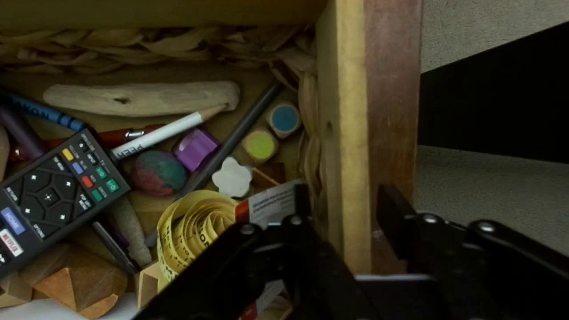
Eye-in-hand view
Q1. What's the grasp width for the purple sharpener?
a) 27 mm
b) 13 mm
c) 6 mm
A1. a

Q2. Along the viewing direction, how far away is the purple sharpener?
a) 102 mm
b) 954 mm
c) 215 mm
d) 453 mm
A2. c

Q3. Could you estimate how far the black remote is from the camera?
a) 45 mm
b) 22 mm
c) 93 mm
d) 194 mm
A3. d

